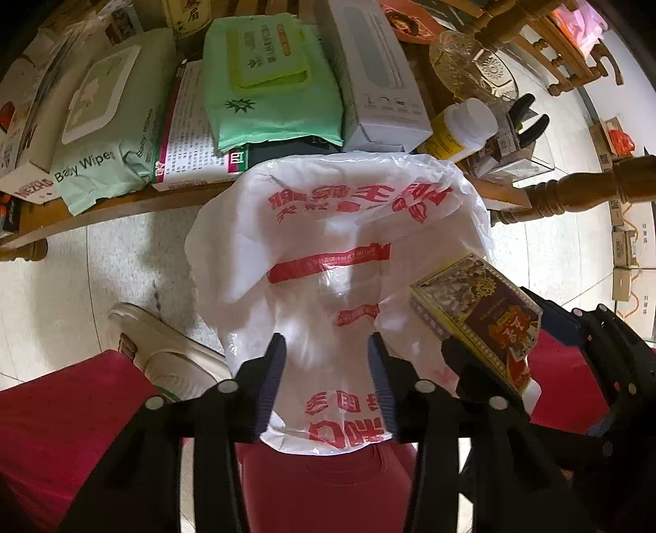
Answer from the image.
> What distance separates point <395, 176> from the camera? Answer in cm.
18.7
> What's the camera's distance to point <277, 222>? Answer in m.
0.248
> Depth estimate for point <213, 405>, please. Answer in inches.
2.6
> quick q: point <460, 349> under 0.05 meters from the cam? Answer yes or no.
No.
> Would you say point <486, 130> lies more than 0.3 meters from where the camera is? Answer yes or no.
No.
